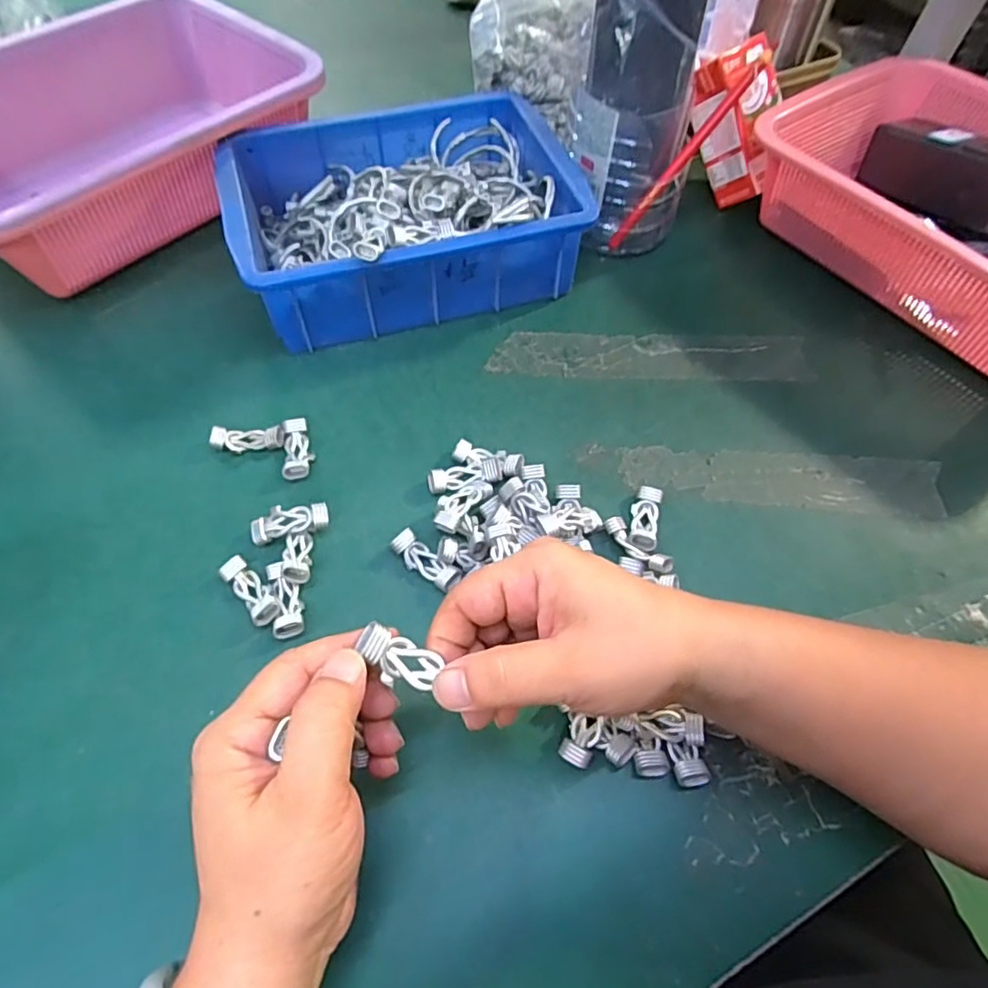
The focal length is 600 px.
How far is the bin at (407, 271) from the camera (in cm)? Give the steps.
Opposite edges: (228, 251), (584, 173)
Physical size across the view ≈ 27.7 cm
Size in pixels = sqrt((584 - 228)^2 + (251 - 173)^2) = 364 px
Depth = focal length * physical size / size in pixels = 600 * 27.7 / 364 = 45.7 cm
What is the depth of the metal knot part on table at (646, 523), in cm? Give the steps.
Opposite edges: (648, 486), (641, 551)
Physical size across the view ≈ 3.9 cm
Size in pixels = sqrt((648 - 641)^2 + (551 - 486)^2) = 65 px
Depth = focal length * physical size / size in pixels = 600 * 3.9 / 65 = 36.0 cm
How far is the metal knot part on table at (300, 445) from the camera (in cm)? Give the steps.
Opposite edges: (298, 417), (297, 481)
Physical size across the view ≈ 4.0 cm
Size in pixels = sqrt((298 - 297)^2 + (481 - 417)^2) = 64 px
Depth = focal length * physical size / size in pixels = 600 * 4.0 / 64 = 37.5 cm
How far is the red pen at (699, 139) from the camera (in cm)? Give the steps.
Opposite edges: (770, 52), (608, 247)
Physical size across the view ≈ 19.0 cm
Size in pixels = sqrt((770 - 608)^2 + (247 - 52)^2) = 254 px
Depth = focal length * physical size / size in pixels = 600 * 19.0 / 254 = 44.9 cm
